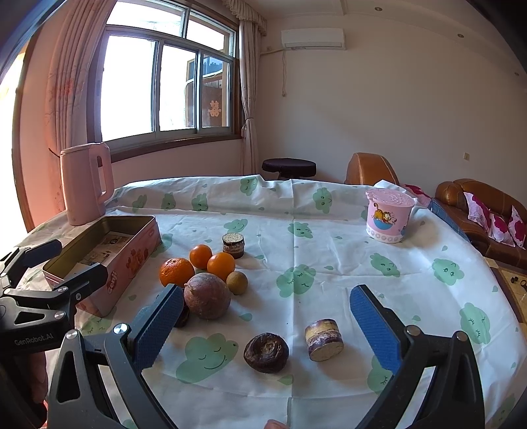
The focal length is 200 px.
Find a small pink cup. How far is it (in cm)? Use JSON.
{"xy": [390, 207], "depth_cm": 30.7}
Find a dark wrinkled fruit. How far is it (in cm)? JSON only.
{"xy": [266, 353], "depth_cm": 14.3}
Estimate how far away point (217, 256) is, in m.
0.252
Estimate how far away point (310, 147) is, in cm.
232.6
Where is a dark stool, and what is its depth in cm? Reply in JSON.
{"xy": [288, 167], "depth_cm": 200.8}
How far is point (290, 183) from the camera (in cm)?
47.1
